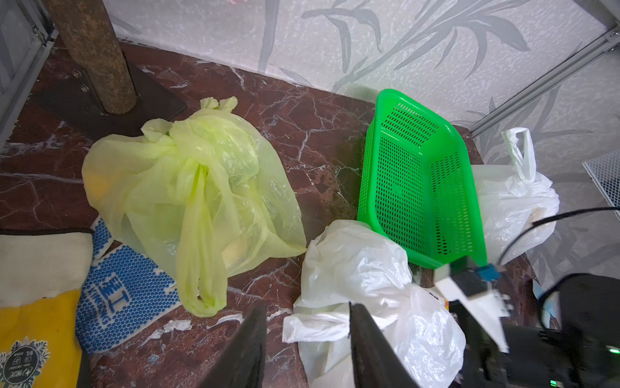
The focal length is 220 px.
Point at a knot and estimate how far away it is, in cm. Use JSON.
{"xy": [195, 151], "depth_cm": 18.2}
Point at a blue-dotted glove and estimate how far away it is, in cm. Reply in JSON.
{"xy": [123, 295], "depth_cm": 26.5}
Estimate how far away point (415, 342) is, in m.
0.233
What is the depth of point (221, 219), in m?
0.202
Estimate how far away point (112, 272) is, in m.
0.271
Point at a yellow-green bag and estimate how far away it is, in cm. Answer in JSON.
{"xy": [187, 188], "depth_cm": 18.5}
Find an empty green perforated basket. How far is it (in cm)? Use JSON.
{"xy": [419, 181], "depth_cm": 57.0}
